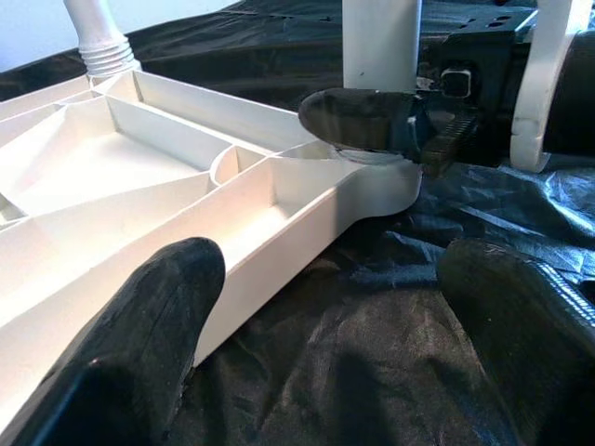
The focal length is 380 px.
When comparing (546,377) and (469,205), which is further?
(469,205)

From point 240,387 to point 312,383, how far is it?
0.027 meters

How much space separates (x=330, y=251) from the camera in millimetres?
187

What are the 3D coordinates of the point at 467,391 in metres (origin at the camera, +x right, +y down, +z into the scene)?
(0.056, 0.056, 0.126)

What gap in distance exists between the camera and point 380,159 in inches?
7.14

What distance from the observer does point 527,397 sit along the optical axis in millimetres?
68

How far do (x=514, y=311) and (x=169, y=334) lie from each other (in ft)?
0.211

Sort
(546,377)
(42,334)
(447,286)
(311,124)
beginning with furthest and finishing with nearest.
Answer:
(311,124) → (42,334) → (447,286) → (546,377)

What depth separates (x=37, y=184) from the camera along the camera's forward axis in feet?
0.880

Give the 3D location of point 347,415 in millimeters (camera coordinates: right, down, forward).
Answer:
(16, 63, 125)

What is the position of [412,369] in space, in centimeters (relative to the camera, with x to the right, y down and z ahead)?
(4.0, 5.1, 13.3)

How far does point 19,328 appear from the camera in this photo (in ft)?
0.406

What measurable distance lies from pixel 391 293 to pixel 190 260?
0.103m

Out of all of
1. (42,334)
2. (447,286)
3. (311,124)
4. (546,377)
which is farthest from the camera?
(311,124)

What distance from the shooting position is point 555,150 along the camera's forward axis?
0.450 ft

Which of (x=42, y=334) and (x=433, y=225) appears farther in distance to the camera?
(x=433, y=225)

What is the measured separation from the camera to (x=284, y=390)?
0.135 metres

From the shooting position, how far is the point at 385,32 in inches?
6.31

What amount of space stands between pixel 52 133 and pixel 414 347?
0.995 ft

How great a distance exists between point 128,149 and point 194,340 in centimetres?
25.7

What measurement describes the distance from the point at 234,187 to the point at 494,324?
0.134 m

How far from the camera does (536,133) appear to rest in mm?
132

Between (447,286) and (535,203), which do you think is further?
(535,203)
